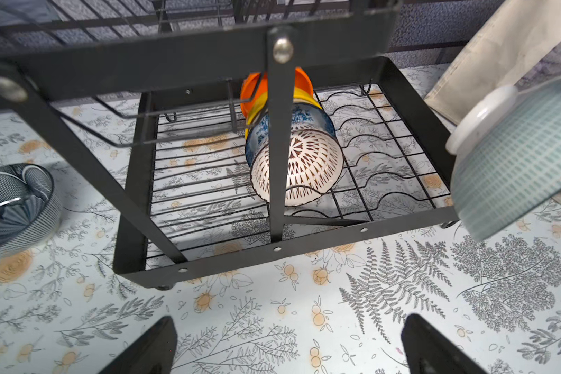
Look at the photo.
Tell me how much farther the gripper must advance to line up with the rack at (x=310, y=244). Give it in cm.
The rack at (x=310, y=244): 14.0 centimeters.

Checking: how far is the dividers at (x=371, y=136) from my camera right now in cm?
About 39.2 centimeters from the camera.

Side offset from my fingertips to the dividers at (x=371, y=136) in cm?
Looks like 14.1 centimeters to the right.

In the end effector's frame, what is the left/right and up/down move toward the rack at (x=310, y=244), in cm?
Move the gripper 2.5 centimeters to the right and 7.3 centimeters down.

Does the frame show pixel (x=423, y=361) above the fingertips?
No.

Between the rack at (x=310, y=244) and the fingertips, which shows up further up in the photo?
In the photo, the rack at (x=310, y=244) appears further up.

